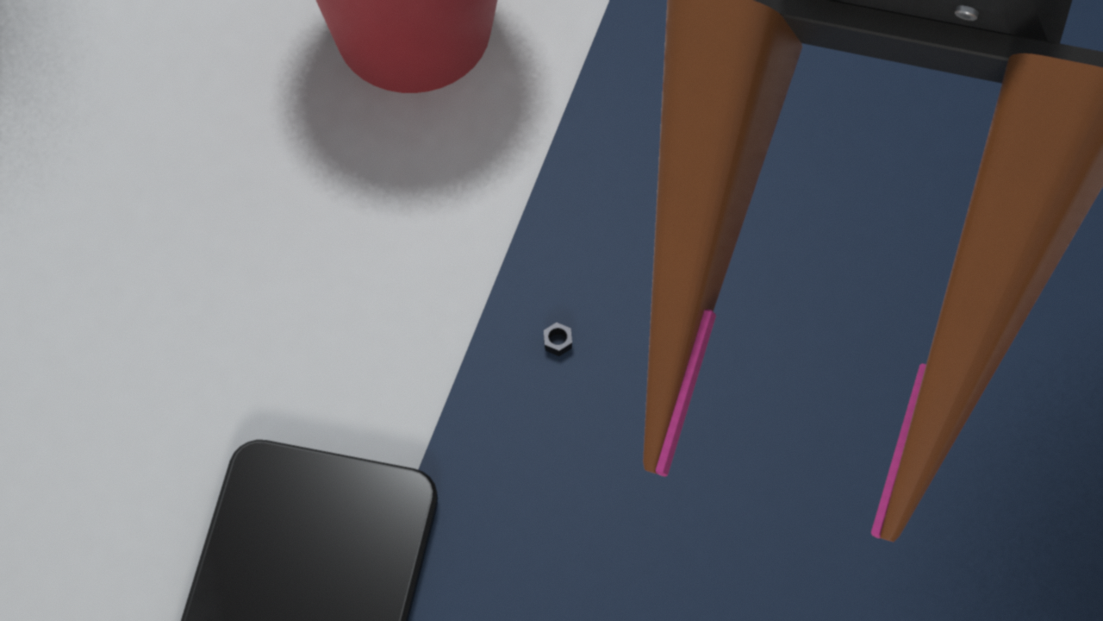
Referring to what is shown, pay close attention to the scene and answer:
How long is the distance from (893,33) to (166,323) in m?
0.38

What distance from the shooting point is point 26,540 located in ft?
2.46

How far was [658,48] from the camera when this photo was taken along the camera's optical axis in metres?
0.84

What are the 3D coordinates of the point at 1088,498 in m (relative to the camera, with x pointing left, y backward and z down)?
(-0.183, -0.751, 0.064)

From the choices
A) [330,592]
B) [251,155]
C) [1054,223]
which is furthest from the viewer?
[251,155]

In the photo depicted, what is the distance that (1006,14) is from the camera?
466mm

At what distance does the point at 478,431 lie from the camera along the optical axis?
765mm

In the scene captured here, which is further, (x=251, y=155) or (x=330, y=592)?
(x=251, y=155)

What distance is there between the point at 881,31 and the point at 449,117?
35.8 centimetres

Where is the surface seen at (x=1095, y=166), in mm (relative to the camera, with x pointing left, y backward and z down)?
(-115, -467, -31)

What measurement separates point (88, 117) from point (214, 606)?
207 mm

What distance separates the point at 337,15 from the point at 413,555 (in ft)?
0.64

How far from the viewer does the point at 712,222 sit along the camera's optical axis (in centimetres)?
49.0

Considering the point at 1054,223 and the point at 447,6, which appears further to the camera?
the point at 447,6

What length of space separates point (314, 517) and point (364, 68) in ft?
0.59

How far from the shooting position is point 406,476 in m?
0.75

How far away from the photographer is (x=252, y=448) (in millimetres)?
754

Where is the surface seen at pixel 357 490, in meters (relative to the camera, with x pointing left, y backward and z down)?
(0.066, -0.746, 0.061)

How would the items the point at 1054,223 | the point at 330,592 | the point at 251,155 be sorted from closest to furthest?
the point at 1054,223, the point at 330,592, the point at 251,155

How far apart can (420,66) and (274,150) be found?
6.3cm

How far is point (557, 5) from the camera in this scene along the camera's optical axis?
85.0 centimetres

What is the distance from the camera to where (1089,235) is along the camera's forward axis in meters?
0.80
